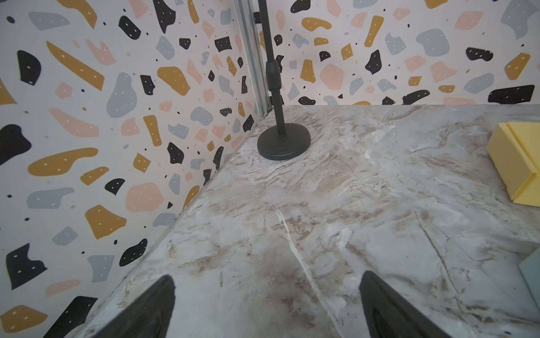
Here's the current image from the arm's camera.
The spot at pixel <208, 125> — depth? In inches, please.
Approx. 17.0 inches
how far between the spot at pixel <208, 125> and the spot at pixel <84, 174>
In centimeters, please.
Approx. 23.3 centimeters
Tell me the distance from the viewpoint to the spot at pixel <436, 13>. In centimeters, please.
Approx. 34.3 centimeters
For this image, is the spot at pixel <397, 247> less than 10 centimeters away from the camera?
No
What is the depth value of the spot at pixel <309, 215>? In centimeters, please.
Approx. 27.0 centimeters
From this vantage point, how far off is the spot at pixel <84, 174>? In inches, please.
Approx. 10.3 inches
